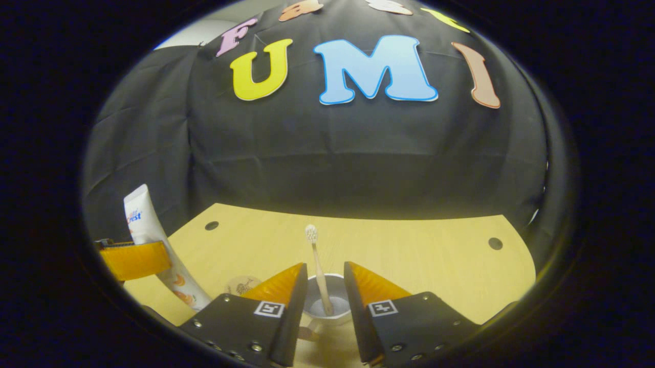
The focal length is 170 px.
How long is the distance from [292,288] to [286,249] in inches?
10.82

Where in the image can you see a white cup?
[340,308]

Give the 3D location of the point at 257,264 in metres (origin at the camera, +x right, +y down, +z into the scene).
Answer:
(-0.157, 0.189, 0.298)

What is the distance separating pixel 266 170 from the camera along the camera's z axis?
591 mm

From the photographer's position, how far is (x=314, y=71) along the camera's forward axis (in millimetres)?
399

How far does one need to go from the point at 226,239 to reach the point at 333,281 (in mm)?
337

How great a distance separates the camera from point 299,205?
620 millimetres

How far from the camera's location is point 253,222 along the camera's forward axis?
0.454 metres

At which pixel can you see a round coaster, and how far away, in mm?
(241, 284), 236 mm

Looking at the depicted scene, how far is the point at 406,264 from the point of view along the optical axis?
0.900ft

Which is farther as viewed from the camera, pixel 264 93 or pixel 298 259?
pixel 264 93

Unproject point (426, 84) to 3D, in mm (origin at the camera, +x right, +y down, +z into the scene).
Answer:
(279, -339, 312)

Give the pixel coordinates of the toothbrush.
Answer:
[318, 265]

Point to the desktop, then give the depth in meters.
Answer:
[419,255], 0.287 meters

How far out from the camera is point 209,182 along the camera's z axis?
0.704 m

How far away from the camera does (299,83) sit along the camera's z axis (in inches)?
16.84

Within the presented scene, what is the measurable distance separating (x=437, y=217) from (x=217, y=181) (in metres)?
0.984

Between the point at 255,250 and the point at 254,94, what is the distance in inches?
23.42

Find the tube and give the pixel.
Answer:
[144,225]

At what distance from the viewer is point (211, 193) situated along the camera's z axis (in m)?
0.738

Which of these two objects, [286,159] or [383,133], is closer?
[383,133]

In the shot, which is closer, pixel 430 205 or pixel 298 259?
pixel 298 259
